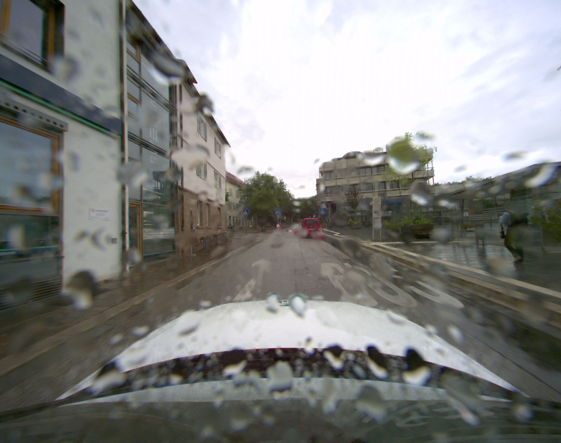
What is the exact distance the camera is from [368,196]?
43.9 meters

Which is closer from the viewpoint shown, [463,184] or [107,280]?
[107,280]

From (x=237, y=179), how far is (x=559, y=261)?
57.7m

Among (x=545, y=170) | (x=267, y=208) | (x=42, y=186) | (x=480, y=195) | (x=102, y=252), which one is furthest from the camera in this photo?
(x=267, y=208)

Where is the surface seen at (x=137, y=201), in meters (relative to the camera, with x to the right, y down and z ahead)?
(-5.26, -0.65, 7.54)

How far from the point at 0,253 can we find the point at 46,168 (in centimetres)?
206

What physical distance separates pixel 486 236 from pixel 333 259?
7.83 meters

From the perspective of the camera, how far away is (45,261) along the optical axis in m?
4.46

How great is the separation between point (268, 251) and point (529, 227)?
914 centimetres

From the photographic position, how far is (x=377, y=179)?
143 ft

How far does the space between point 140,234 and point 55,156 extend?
11.6ft

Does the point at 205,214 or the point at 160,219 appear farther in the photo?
the point at 205,214

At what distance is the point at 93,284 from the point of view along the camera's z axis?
17.5 ft

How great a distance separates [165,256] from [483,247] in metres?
14.5

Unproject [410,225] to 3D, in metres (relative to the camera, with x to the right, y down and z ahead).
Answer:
(8.65, 0.33, 14.45)

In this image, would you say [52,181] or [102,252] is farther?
[102,252]

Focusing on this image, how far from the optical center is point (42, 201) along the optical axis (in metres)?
4.73

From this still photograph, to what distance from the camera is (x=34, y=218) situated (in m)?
4.61

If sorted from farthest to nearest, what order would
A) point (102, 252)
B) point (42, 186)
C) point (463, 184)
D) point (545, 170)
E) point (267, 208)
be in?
point (463, 184)
point (267, 208)
point (545, 170)
point (102, 252)
point (42, 186)

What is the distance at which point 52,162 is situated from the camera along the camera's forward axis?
490 cm

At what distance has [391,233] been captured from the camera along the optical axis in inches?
613

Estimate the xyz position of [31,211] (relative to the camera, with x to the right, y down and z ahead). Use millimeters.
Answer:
(-5108, -181, 4235)

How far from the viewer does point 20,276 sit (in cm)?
402
